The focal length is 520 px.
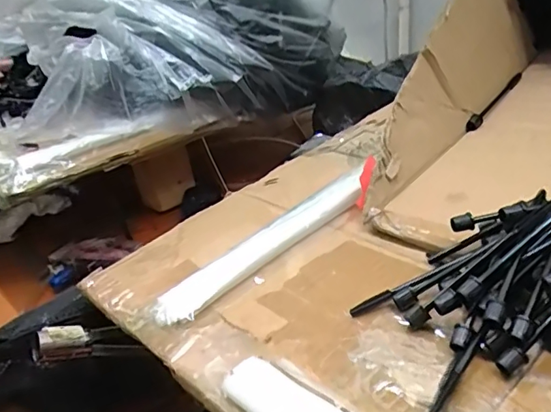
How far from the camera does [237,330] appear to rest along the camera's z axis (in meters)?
0.301

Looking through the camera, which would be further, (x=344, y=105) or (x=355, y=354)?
(x=344, y=105)

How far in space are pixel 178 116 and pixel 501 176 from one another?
399mm

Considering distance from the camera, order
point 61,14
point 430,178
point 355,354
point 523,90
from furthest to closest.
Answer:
point 61,14 > point 523,90 > point 430,178 > point 355,354

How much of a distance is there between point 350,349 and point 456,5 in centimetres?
33.0

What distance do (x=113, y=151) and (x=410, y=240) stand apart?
1.308 feet

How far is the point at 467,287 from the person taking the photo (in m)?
0.259

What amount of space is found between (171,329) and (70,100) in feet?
1.246

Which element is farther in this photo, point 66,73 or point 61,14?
point 61,14

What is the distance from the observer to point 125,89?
0.573m

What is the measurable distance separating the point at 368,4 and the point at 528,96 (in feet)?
2.755

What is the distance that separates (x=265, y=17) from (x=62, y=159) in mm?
302

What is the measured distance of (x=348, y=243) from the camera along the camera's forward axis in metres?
0.357

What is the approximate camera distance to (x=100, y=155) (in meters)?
0.601

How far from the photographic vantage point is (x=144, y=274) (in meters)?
0.386

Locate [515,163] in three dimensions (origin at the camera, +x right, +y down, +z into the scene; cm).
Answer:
(17.8, -3.2, 38.4)

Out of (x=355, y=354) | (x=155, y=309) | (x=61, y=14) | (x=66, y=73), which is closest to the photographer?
(x=355, y=354)

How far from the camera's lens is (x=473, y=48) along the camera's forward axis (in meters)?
0.459

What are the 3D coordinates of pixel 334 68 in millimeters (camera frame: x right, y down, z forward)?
(84, -196, 736)

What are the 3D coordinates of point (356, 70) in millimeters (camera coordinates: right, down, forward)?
(116, -196, 744)

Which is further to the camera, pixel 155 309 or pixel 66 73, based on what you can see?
pixel 66 73

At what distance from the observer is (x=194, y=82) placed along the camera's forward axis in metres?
0.593

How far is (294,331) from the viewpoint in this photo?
29.4 cm
